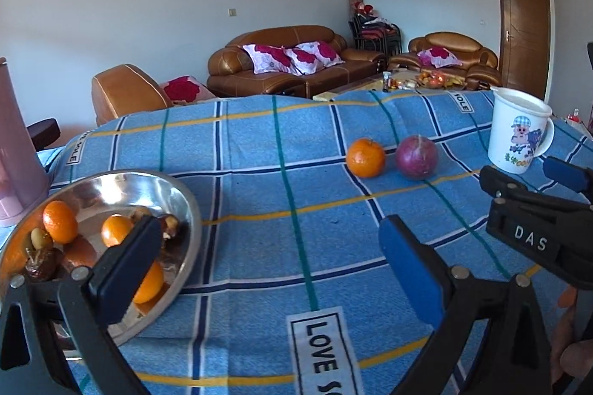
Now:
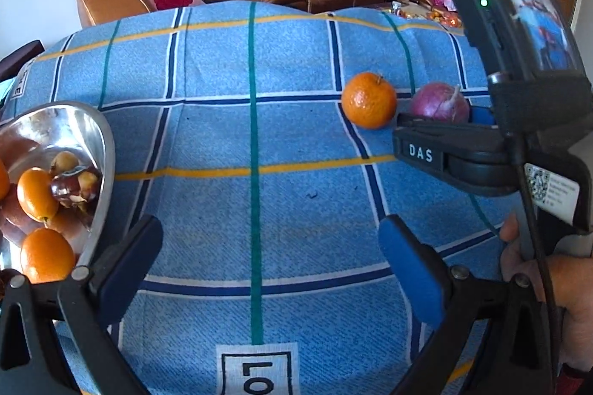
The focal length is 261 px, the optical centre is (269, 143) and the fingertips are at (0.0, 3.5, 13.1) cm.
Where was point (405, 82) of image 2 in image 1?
[392, 140]
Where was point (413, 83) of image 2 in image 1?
[397, 140]
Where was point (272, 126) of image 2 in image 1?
[300, 184]
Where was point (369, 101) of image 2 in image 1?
[365, 157]
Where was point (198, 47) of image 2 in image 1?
[237, 132]
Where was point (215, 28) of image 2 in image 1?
[249, 117]
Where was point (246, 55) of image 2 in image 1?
[274, 136]
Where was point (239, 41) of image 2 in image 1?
[268, 126]
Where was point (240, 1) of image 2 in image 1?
[263, 95]
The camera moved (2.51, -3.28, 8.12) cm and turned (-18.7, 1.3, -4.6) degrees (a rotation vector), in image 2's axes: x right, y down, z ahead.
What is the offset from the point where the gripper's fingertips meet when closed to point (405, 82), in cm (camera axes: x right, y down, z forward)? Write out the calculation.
Same point in image 1: (392, 140)
Lens distortion: too large to triangulate
Depth by eye: about 22.5 cm
Right of the camera: about 13.3 cm
Down from the camera: about -6.0 cm
Offset = (right, down, depth) - fingertips = (13.3, -6.0, 22.5) - (0.0, 3.5, 13.1) = (13.3, -9.5, 9.4) cm
Is that point where the fingertips would close? no
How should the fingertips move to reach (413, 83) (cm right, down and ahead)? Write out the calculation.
Same point in image 1: (397, 140)
Lens distortion: too large to triangulate
Depth by eye: about 22.5 cm
Right of the camera: about 14.2 cm
Down from the camera: about -5.9 cm
Offset = (right, down, depth) - fingertips = (14.2, -5.9, 22.5) - (0.0, 3.5, 13.1) = (14.2, -9.4, 9.4) cm
Is that point where the fingertips would close? no
